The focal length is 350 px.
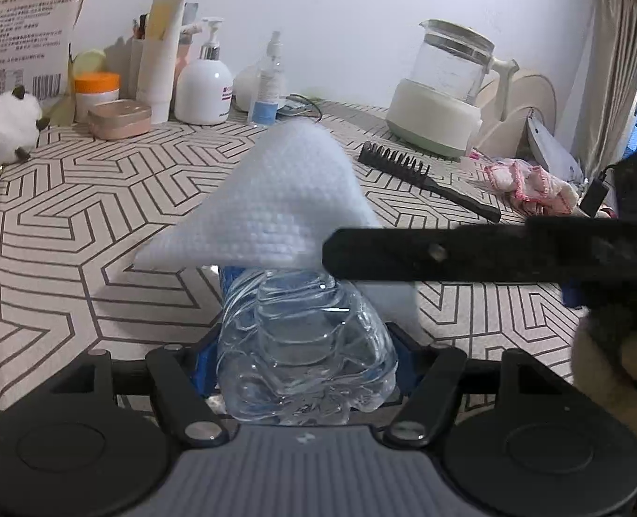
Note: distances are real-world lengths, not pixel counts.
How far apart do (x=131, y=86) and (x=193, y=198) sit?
0.961 ft

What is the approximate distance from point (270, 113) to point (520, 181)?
1.317 ft

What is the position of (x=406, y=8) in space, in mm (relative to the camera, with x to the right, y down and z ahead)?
(210, -583, 658)

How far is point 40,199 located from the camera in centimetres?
25.5

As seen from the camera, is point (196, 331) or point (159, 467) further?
point (196, 331)

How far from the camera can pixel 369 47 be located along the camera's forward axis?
0.704 m

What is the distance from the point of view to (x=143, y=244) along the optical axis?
0.820 ft

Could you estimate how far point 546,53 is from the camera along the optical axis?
33.57 inches

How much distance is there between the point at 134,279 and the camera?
21.9cm

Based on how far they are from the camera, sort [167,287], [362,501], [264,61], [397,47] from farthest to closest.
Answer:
1. [397,47]
2. [264,61]
3. [167,287]
4. [362,501]

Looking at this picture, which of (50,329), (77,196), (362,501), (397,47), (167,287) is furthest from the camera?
(397,47)

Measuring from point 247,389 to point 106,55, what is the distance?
1.916 ft

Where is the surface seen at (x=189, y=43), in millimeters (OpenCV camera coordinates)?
(-179, -303, 407)

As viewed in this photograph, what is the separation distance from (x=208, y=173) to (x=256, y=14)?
1.348 ft

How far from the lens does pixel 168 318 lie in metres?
0.202

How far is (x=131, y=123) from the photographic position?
0.390 metres

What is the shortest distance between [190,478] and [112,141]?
1.490 ft

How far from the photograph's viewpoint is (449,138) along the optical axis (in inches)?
23.04

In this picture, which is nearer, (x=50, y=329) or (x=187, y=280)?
(x=50, y=329)

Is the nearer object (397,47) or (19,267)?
(19,267)

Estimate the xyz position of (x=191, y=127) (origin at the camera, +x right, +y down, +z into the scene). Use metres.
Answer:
(-0.183, -0.191, 0.465)

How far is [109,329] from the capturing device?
181mm

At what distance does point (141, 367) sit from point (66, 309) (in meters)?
0.139
